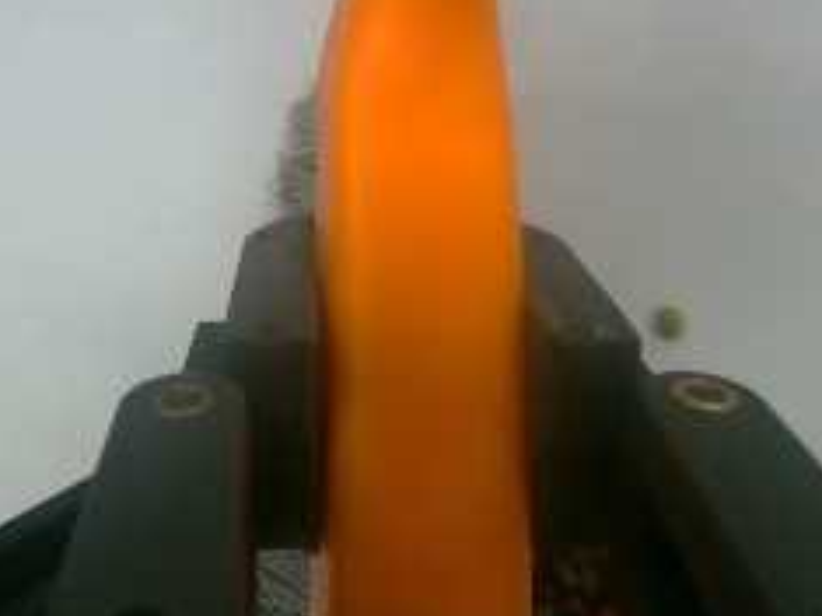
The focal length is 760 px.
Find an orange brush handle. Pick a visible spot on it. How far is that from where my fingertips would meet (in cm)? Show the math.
Where the fingertips would meet: pixel (401, 334), depth ≈ 11.2 cm
Orange brush handle: pixel (421, 579), depth ≈ 7.8 cm
Forward = object depth - fingertip depth = 7.8 - 11.2 = -3.4 cm
Right of the fingertips ≈ -0.1 cm
Down from the fingertips ≈ 2.3 cm
Distance = √(forward² + right² + down²) = √((-3.4)² + (-0.1)² + 2.3²) = 4.1 cm
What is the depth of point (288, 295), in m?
0.086
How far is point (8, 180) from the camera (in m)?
0.176
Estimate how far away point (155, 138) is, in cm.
16.6
